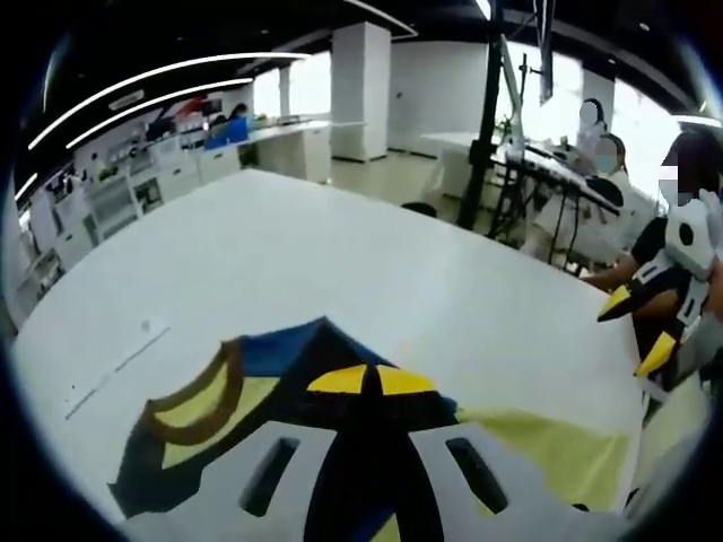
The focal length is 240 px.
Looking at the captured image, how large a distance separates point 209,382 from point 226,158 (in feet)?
7.072

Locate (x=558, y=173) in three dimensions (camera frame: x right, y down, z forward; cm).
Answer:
(34.0, -17.1, 31.0)

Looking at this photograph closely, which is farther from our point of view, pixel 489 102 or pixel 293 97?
pixel 293 97

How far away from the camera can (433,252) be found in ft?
1.118

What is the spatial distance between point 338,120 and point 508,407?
4259 mm

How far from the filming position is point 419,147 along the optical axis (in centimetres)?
402.8

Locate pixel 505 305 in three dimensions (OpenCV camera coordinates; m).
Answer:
(0.163, 0.046, 0.257)

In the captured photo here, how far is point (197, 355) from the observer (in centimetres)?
18.9

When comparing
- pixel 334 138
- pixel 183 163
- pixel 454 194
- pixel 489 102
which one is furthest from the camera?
pixel 334 138

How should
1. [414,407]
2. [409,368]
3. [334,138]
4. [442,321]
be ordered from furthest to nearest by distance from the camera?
[334,138], [442,321], [409,368], [414,407]

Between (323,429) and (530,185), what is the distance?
1.897 m

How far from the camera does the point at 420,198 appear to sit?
8.151ft

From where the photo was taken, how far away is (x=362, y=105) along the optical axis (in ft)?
10.151

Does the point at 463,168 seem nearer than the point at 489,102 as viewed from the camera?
No

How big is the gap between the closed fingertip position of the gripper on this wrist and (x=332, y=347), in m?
0.093

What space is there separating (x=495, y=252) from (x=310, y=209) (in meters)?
0.345

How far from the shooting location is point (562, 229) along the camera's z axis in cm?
101.1

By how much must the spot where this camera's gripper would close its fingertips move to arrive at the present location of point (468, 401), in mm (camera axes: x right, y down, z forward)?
(86, 64, 46)

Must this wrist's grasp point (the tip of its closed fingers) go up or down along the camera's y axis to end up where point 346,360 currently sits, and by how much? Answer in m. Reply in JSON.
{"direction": "down", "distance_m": 0.031}

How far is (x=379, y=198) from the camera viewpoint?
2.463 metres

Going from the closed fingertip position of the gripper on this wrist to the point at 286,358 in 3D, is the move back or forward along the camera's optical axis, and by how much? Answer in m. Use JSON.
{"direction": "forward", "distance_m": 0.072}

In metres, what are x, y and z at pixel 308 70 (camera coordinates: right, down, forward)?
(-1.288, -4.081, 3.594)

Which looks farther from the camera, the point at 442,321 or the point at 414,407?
the point at 442,321

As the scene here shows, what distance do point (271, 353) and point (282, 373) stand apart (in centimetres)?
2.5

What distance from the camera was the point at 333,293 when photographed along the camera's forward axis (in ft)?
0.891

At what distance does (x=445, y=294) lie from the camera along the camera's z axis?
27.4 centimetres
